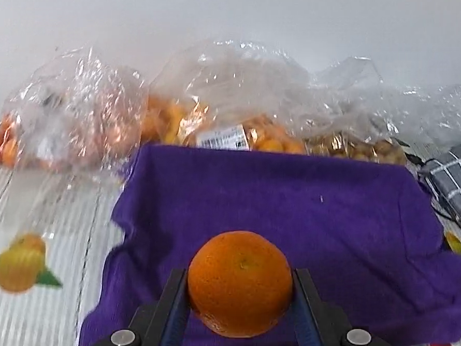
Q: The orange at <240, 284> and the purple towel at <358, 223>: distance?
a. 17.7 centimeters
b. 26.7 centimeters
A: b.
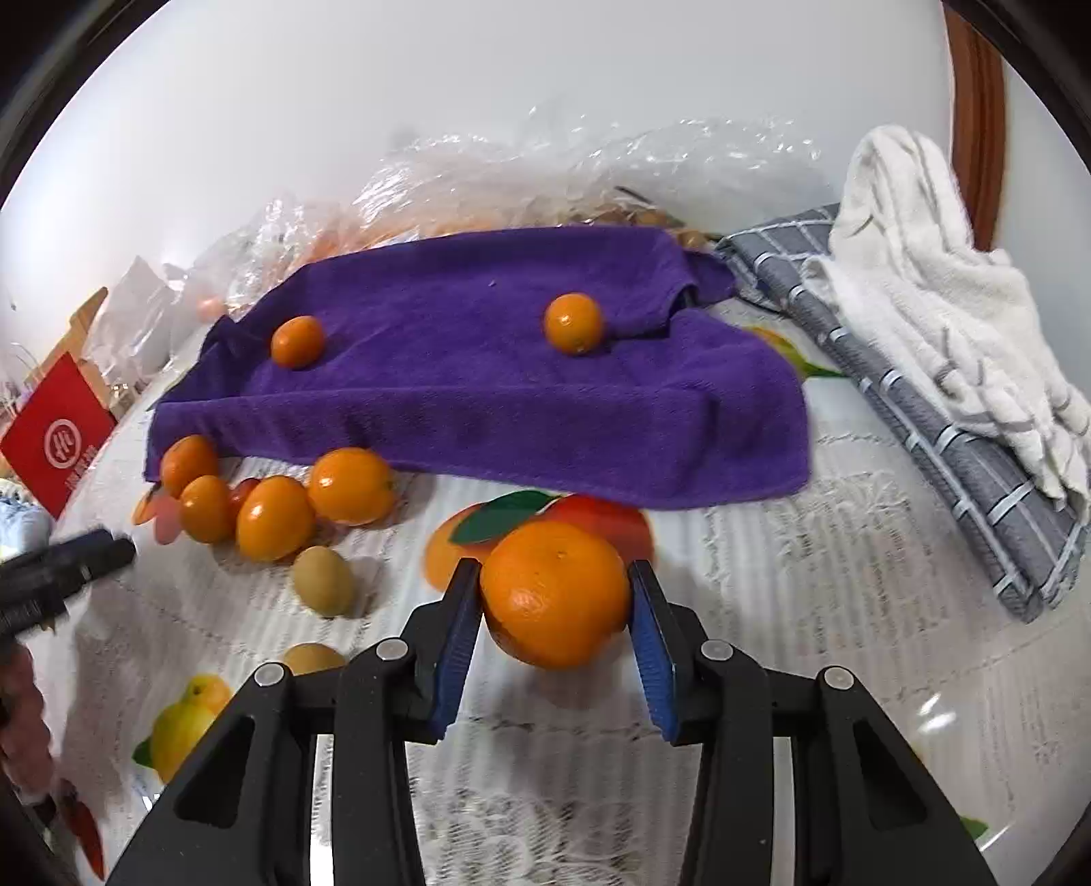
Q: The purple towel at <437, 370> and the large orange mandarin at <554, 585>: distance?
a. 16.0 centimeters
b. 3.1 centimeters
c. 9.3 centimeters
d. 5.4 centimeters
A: a.
